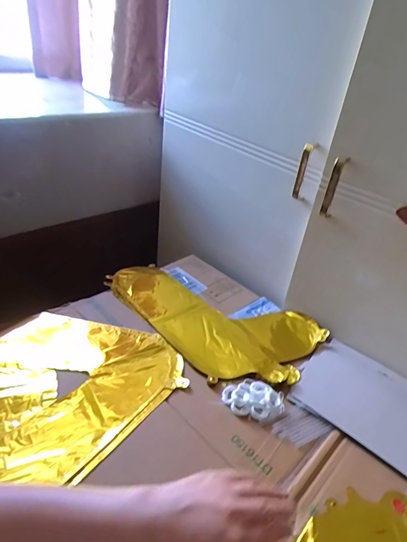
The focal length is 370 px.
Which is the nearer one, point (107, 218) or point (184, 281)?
point (184, 281)

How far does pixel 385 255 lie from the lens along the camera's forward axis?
0.628m

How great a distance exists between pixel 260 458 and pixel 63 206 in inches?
37.95

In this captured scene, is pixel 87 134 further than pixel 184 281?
Yes

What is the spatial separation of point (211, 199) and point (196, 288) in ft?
1.140

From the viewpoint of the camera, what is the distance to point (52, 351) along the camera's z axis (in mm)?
585

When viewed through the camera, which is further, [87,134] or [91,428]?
[87,134]

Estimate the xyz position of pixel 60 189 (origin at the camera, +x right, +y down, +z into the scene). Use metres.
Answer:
(-0.431, -0.247, 1.109)

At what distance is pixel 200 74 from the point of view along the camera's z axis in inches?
43.88

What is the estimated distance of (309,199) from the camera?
0.676m

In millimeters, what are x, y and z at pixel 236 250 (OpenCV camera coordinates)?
(103, -63, 1148)

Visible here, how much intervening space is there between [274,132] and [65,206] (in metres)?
0.814

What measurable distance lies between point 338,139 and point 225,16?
0.724 metres

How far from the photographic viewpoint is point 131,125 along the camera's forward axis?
1054mm

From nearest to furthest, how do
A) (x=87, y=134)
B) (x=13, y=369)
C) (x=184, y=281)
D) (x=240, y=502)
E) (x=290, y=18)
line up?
(x=240, y=502) → (x=13, y=369) → (x=184, y=281) → (x=87, y=134) → (x=290, y=18)

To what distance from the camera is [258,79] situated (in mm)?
1284

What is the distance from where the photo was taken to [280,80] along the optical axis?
1.313 m

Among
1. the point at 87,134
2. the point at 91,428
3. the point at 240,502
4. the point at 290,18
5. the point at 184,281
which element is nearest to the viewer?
the point at 240,502

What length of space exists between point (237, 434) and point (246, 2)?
3.839 feet

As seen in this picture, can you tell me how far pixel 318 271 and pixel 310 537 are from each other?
412 millimetres

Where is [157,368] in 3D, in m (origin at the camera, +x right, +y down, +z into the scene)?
(-0.074, 0.155, 0.588)

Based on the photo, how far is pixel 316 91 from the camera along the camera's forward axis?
1.370m

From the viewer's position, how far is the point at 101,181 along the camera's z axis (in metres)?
1.193
